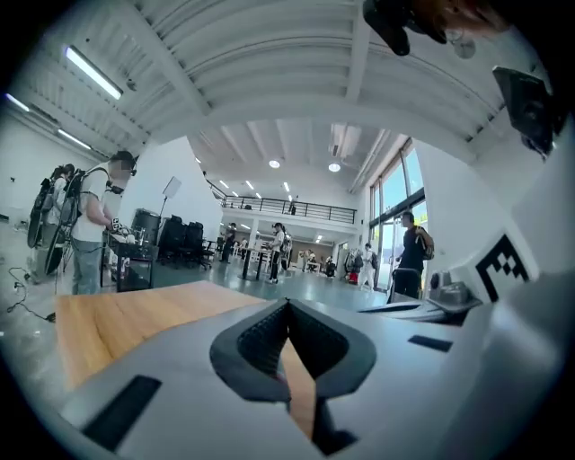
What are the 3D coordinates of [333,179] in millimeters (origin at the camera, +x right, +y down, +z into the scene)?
(2533, -2757, 6686)

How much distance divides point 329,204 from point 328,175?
1.576 meters

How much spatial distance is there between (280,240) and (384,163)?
14.855 feet

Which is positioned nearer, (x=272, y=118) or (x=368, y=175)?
(x=272, y=118)

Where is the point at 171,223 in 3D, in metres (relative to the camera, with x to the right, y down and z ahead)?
(-2.803, -0.193, 2.723)

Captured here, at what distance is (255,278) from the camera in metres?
3.588

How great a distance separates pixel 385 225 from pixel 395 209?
32.82 inches

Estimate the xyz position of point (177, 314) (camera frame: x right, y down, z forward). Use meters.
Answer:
(-0.494, 0.383, 0.459)

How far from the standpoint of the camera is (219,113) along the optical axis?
4.554 feet

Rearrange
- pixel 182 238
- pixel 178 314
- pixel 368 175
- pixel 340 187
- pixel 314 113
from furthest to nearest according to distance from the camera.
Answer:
pixel 340 187 → pixel 368 175 → pixel 182 238 → pixel 314 113 → pixel 178 314

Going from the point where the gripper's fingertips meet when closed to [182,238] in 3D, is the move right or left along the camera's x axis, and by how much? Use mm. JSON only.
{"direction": "left", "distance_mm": 2761}

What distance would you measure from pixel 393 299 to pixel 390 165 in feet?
15.180

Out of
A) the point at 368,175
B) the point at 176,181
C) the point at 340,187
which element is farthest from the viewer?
the point at 340,187

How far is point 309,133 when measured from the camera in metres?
4.743

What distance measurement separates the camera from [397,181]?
3.467 metres

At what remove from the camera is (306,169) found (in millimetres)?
6733

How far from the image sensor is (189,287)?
0.801 metres

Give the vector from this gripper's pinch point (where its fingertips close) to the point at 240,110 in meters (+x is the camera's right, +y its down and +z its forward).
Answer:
(-0.582, -1.584, 1.209)

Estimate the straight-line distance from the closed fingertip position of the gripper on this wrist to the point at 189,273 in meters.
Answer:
3.308

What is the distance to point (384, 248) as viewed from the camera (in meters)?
3.933

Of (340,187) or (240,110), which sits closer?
(240,110)

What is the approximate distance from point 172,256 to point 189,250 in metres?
0.676

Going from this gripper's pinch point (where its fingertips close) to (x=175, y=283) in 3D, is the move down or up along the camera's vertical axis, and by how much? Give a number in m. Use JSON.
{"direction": "down", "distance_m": 0.822}

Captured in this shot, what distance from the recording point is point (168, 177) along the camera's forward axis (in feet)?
8.788

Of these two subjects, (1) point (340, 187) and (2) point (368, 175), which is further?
(1) point (340, 187)

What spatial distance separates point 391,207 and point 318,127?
155.29 inches

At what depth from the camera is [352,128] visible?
3841mm
